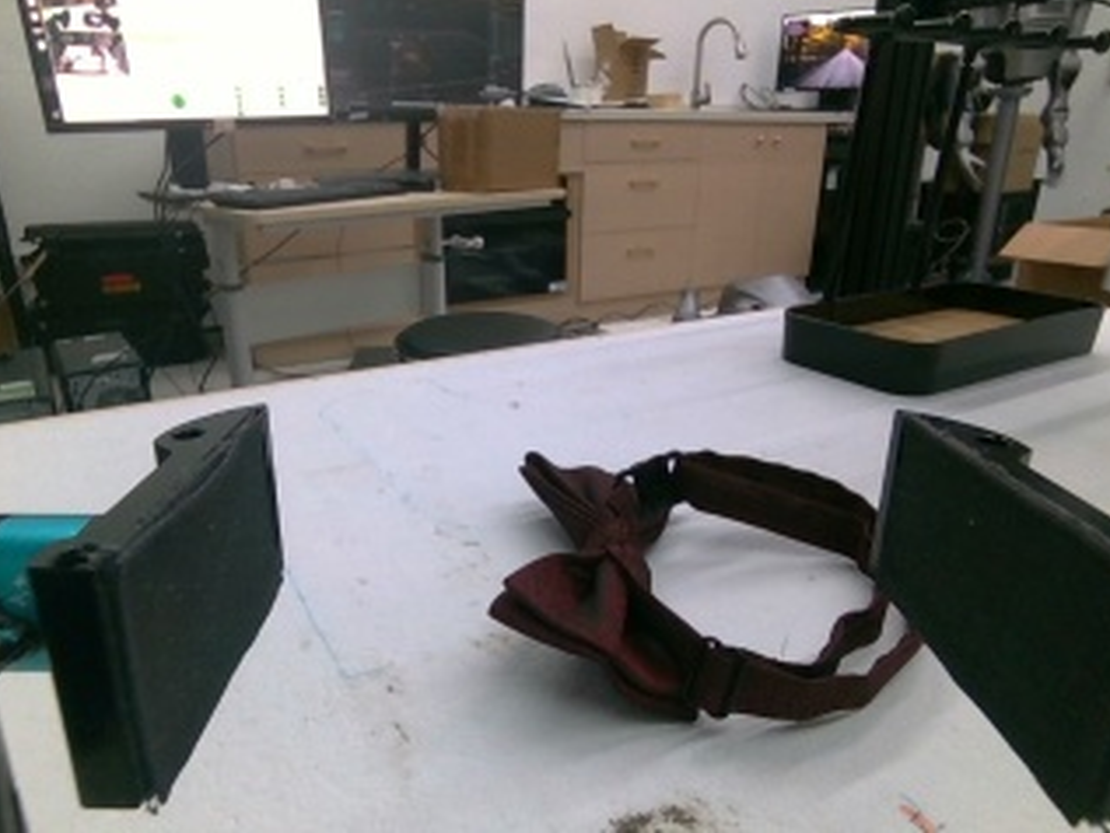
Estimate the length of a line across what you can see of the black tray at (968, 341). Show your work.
Physical size: about 20.2 cm
Opposite edges: (786, 359), (1102, 316)
Apparent size = sqrt((1102 - 786)^2 + (359 - 316)^2) = 319 px
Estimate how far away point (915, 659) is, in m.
0.205
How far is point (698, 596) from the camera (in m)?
0.235
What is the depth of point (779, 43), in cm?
332.2
